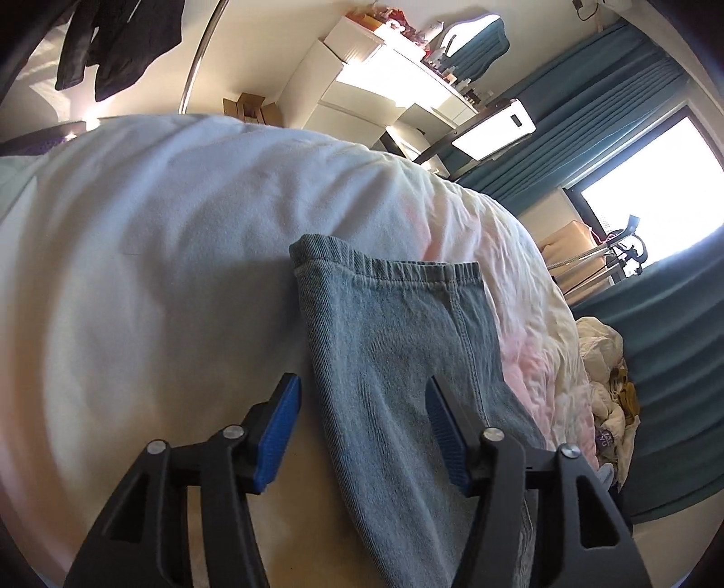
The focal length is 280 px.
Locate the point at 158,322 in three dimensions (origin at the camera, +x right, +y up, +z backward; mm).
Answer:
(-98, -6, -108)

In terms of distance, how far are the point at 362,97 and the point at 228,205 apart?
3.130 feet

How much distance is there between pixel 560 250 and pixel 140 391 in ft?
5.468

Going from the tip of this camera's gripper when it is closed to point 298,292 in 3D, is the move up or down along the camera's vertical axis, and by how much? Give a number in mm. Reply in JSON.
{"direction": "up", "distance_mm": 44}

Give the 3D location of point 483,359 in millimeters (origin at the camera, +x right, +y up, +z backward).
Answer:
(117, -48, -246)

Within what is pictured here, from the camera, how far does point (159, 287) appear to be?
0.366 feet

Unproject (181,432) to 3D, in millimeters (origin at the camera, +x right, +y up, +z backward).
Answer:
(-84, -58, -101)

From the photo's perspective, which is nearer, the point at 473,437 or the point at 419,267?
the point at 473,437

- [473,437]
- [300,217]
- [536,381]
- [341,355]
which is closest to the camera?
[473,437]

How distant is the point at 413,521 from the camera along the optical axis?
13.4cm

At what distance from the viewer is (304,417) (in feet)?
0.426

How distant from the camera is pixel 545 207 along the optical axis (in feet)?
4.381

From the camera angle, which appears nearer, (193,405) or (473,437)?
(473,437)

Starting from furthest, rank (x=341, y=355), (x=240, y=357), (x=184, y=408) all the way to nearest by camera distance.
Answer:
1. (x=341, y=355)
2. (x=240, y=357)
3. (x=184, y=408)

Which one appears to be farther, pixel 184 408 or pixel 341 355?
pixel 341 355

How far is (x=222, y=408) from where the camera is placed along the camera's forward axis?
115mm

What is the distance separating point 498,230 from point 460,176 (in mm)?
1020

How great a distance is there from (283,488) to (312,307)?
0.305 feet

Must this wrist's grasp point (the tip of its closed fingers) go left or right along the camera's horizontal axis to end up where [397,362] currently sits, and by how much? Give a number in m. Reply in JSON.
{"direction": "right", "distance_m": 0.024}

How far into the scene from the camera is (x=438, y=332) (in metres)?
0.217

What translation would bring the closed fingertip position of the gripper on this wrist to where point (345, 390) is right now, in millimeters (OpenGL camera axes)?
(-8, -8, -13)

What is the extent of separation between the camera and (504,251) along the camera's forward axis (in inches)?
15.02

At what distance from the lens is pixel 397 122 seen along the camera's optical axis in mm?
1180

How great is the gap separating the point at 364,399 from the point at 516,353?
26.5cm

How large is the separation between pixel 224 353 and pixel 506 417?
25.5 cm

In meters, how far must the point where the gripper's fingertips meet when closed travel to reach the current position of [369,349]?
0.044

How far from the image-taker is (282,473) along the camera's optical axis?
112 millimetres
